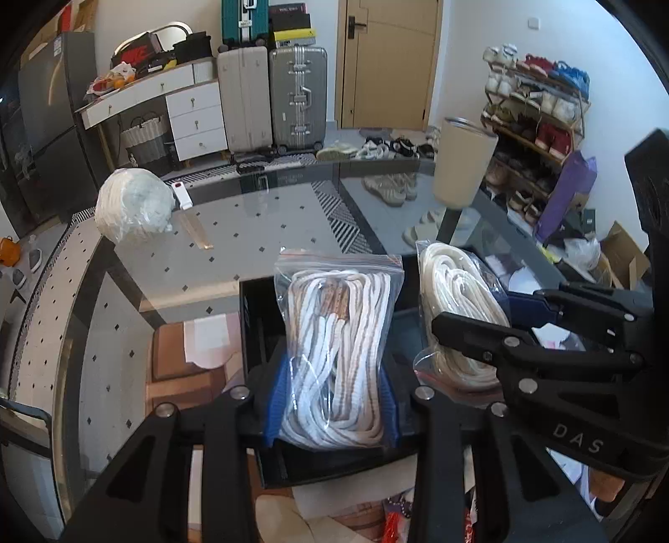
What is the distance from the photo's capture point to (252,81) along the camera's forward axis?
1.098 m

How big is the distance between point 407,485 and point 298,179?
0.419 m

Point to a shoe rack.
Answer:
(535, 125)

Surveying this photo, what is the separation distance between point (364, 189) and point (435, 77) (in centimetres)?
225.4

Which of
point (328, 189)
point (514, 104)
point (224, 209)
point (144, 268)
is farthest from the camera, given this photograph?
point (514, 104)

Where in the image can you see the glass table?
(259, 217)

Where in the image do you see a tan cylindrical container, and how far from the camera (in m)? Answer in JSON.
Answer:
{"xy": [464, 163], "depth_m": 0.287}

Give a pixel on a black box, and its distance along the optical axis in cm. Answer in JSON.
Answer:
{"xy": [259, 317], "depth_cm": 18.0}

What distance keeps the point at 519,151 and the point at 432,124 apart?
3.717ft

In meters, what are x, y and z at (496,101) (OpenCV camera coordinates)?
(1.026, -1.110, 1.080)

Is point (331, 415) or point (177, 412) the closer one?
point (177, 412)

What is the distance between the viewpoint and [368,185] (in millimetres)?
395

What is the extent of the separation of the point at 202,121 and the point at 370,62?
1374 millimetres

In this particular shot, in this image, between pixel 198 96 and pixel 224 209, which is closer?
pixel 224 209

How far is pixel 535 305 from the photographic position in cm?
11.2

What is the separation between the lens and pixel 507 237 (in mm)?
329

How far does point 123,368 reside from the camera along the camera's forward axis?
1.826ft

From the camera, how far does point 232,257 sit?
27.3 centimetres

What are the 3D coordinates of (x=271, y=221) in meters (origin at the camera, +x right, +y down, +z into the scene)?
(-0.080, -0.074, 0.322)

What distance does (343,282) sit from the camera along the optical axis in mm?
120

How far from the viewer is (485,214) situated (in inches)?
14.49
